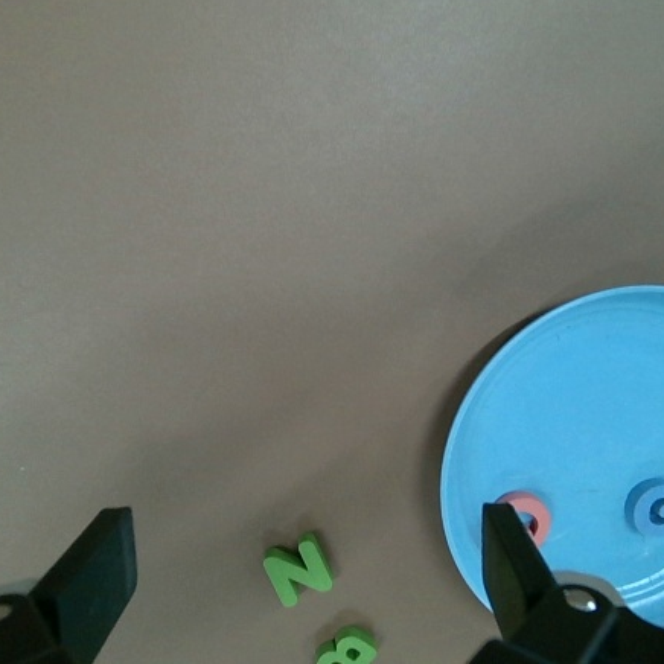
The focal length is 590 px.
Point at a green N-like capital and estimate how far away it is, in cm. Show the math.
Pixel: (300, 567)
Edge pixels: (270, 581), (327, 558)
Size in pixels = √((327 − 270)² + (581 − 558)²) = 61 px
True size ≈ 3.2 cm
Depth = focal length × true size / size in pixels = 590 × 3.2 / 61 = 31.0 cm
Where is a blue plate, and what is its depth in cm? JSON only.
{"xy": [649, 392], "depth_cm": 31.6}
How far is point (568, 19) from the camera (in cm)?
28.8
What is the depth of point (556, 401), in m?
0.312
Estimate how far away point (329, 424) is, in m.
0.309
